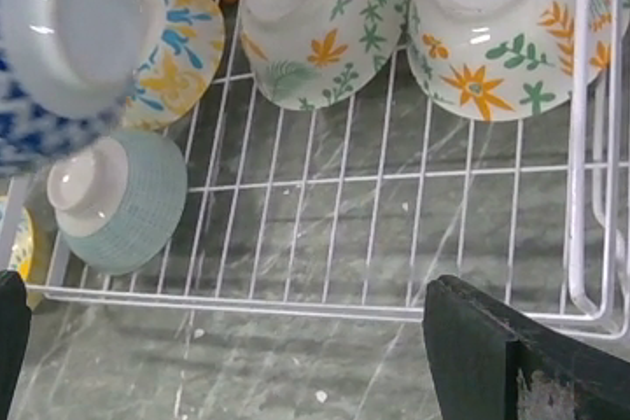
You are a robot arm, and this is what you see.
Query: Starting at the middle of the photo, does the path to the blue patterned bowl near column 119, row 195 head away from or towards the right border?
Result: Away from.
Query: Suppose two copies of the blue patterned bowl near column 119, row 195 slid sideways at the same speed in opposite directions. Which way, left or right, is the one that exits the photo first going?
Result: Left.
